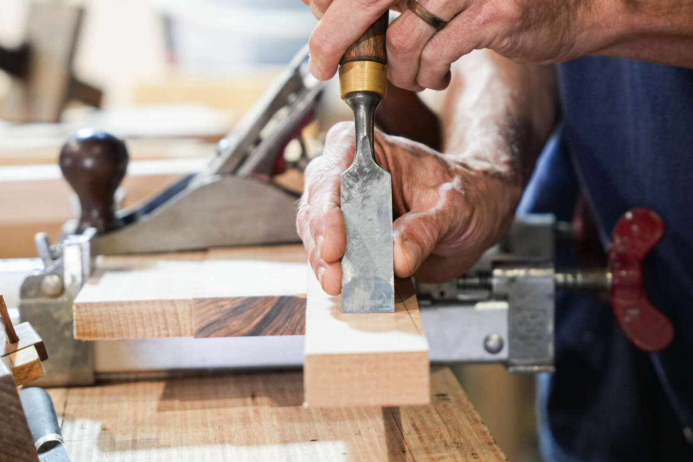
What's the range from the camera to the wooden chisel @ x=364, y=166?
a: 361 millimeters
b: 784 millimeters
b
